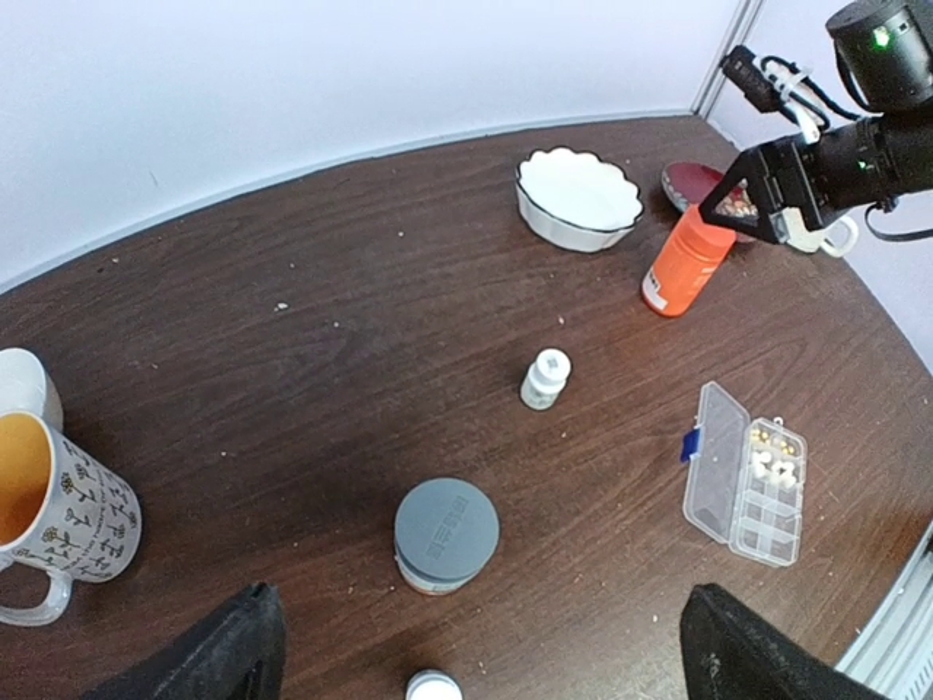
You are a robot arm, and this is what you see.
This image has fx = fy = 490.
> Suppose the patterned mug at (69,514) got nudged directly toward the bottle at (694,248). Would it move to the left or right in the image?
right
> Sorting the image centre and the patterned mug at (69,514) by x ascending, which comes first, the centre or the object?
the object
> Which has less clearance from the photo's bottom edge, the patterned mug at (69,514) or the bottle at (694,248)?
the patterned mug
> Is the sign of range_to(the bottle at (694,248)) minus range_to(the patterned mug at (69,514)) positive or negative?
positive
